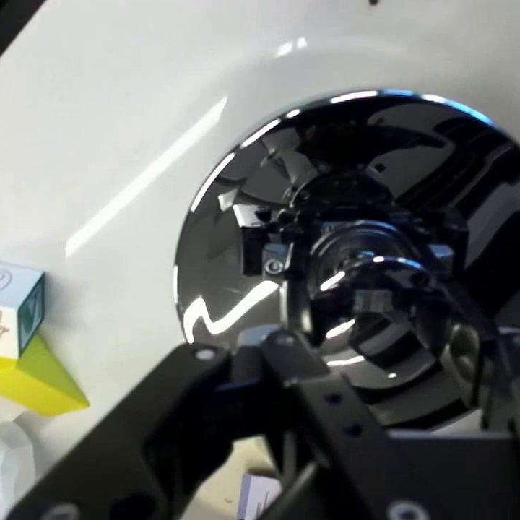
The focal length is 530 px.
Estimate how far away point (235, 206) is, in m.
0.190
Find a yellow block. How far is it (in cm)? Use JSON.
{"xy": [27, 379], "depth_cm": 25.6}
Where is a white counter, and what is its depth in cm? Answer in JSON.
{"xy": [111, 122], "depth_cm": 20.8}
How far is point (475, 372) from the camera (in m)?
0.134
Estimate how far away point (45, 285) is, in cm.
25.1
